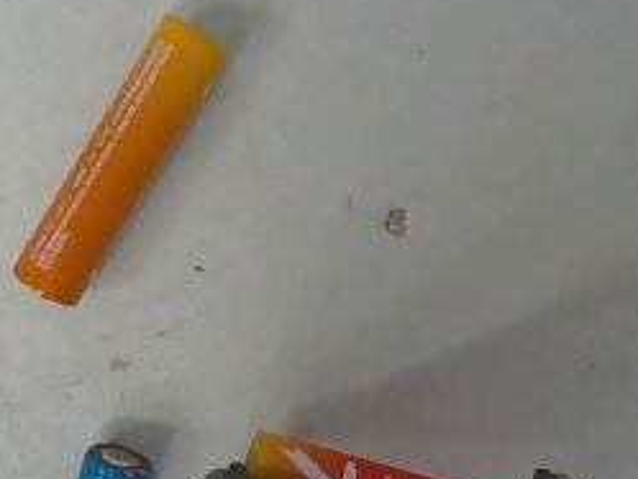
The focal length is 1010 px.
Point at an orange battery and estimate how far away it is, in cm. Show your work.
Location: (165, 90)
Edge pixels: (39, 291), (200, 33)
Span in the image = sqrt((200 - 39)^2 + (291 - 33)^2) = 304 px
True span ≈ 4.2 cm
Distance from the camera = focal length * true span / span in the image = 1010 * 4.2 / 304 = 14.0 cm
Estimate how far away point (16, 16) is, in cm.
14.1
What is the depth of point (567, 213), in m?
0.15
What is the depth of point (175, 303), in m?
0.15
